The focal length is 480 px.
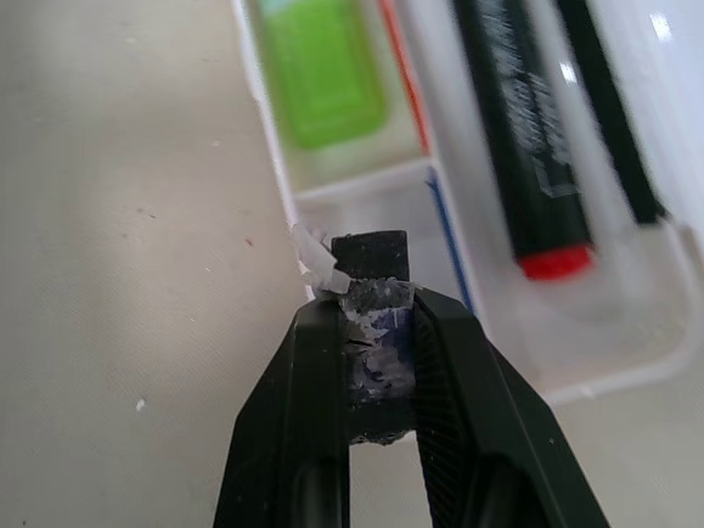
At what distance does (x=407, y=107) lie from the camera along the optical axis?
0.424ft

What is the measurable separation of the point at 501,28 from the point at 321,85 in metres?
0.049

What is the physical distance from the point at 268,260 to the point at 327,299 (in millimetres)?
47

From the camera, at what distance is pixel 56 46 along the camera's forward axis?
14.5 centimetres

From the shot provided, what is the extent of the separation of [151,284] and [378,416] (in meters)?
0.081

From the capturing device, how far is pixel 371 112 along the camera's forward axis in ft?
0.414

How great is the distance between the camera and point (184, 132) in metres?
0.137

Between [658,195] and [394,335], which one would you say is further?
[658,195]

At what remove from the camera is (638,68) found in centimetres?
12.8

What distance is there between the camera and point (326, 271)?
0.300ft

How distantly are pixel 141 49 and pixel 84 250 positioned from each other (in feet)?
0.204

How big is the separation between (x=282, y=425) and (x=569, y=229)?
0.294 ft

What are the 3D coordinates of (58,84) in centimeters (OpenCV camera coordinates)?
(-9.0, -5.5, 14.4)

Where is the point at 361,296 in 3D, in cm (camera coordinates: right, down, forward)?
(0.2, 0.6, 8.8)

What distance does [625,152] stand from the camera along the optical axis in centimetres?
12.7

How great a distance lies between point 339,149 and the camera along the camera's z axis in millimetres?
128

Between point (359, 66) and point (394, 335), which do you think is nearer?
point (394, 335)

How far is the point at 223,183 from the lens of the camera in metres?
0.135

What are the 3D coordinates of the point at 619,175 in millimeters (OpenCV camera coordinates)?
(70, -23, 127)

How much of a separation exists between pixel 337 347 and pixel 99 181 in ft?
0.345
